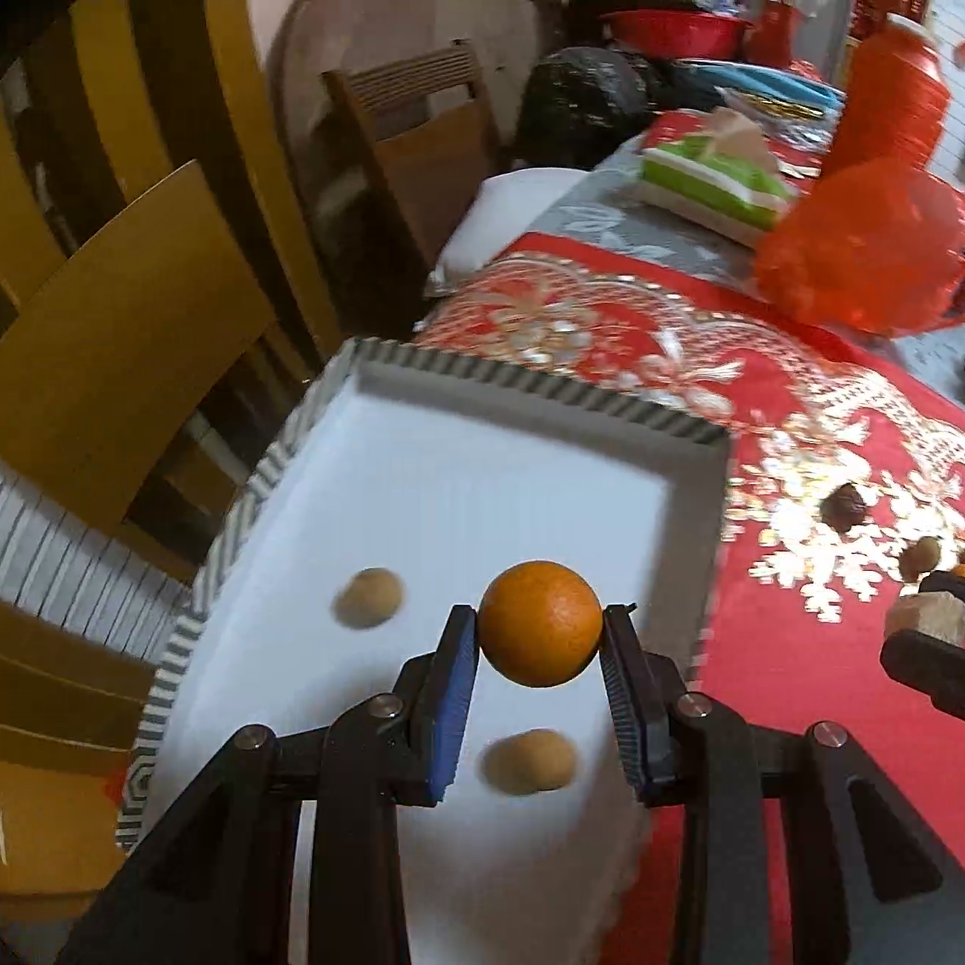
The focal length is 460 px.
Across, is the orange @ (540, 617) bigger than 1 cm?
yes
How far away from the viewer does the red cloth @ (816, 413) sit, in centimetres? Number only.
27.2
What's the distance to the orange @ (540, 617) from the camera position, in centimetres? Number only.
10.6
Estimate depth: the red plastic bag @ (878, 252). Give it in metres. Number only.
0.240
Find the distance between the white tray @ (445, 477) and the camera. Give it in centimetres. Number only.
24.2
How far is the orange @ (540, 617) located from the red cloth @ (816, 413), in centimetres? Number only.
27.0
